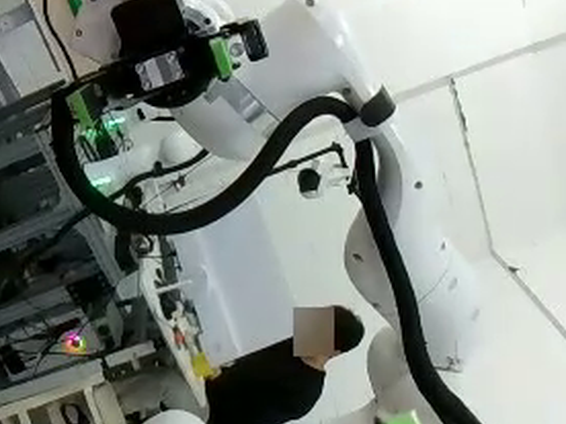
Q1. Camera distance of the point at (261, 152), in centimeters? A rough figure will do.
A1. About 68 centimeters.

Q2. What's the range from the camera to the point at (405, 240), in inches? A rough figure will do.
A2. About 28 inches.

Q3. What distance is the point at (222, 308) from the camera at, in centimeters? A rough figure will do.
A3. About 253 centimeters.

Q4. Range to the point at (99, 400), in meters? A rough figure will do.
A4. About 2.70 meters.

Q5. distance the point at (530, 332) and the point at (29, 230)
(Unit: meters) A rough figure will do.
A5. About 2.61 meters.

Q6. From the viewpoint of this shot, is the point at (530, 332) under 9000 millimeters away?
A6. Yes.

